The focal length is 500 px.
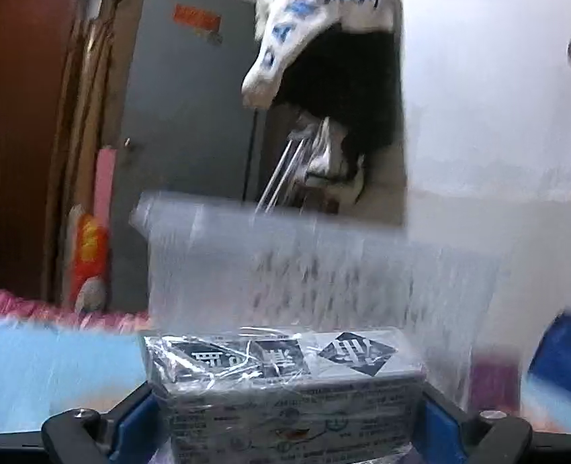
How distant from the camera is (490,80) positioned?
1.116m

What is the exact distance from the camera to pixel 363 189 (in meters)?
1.618

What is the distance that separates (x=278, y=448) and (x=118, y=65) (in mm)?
2833

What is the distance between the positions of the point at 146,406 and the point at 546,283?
0.969 m

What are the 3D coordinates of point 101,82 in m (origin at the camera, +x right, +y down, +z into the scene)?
(-1.012, -0.845, 2.570)

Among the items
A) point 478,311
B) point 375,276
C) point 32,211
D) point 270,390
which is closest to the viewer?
point 270,390

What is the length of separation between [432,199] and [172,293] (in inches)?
43.79

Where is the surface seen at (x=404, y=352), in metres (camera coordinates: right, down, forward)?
(0.033, 0.033, 0.133)

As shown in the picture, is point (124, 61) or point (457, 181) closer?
point (457, 181)

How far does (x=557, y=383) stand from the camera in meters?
0.695

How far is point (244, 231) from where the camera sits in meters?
0.278

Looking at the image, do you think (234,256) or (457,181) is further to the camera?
(457,181)

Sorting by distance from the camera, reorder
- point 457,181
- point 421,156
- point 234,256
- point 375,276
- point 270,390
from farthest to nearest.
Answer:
1. point 421,156
2. point 457,181
3. point 375,276
4. point 234,256
5. point 270,390

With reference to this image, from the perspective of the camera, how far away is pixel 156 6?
255.1 centimetres

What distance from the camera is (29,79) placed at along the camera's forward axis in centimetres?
207.8

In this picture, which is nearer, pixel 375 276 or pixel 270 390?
pixel 270 390

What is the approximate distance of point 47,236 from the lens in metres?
2.240

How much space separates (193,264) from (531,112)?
37.90 inches

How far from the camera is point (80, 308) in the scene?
2.422 metres

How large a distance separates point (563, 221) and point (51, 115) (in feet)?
7.025

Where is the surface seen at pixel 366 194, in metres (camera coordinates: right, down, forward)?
(0.261, -0.123, 1.610)

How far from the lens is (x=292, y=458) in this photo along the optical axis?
122mm

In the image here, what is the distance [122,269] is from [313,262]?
2.527 metres
